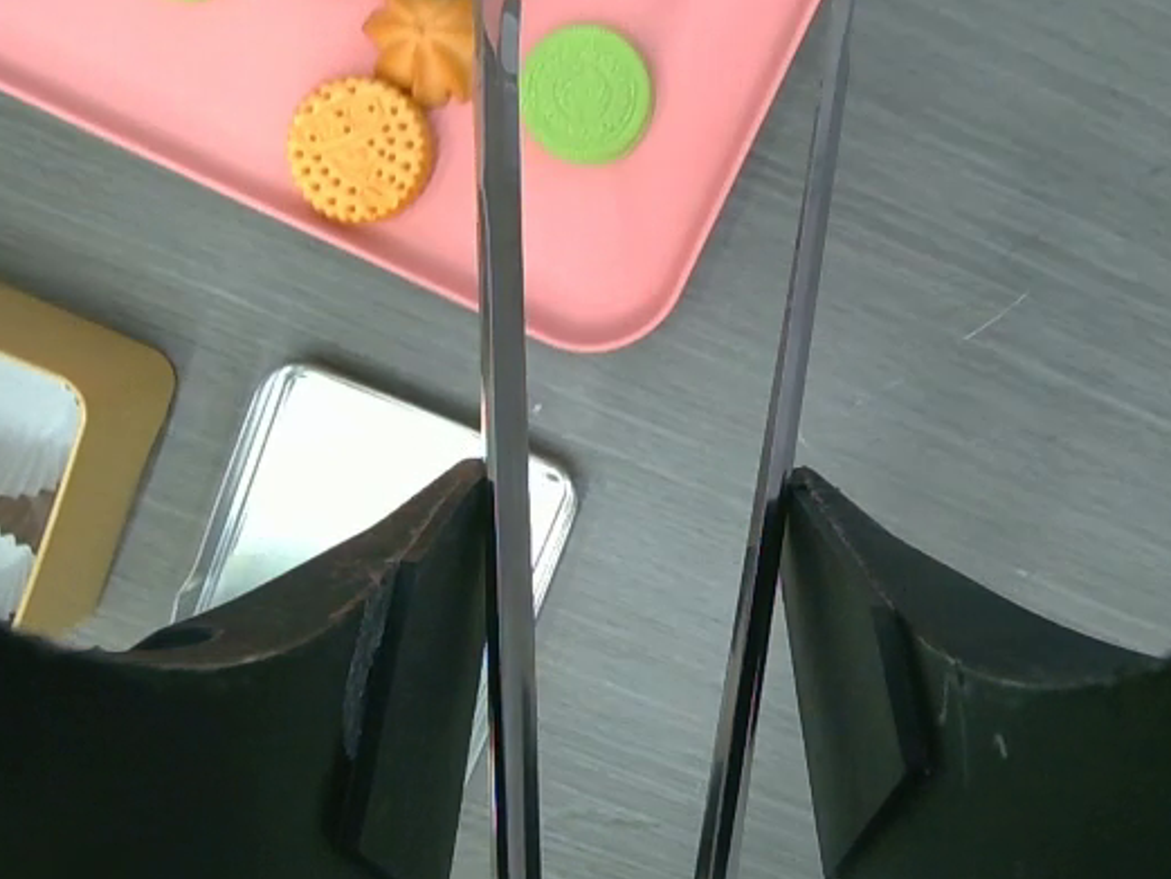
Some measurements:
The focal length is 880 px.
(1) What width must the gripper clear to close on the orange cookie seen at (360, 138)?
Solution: Maybe 4.8 centimeters.
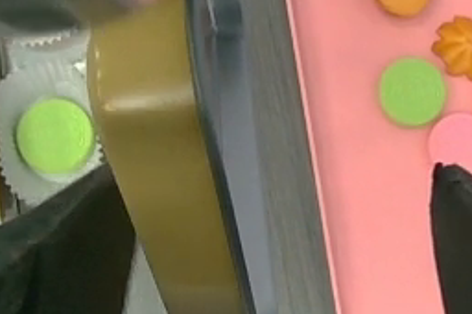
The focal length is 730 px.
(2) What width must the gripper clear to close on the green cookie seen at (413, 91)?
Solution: Maybe 4.4 centimeters.
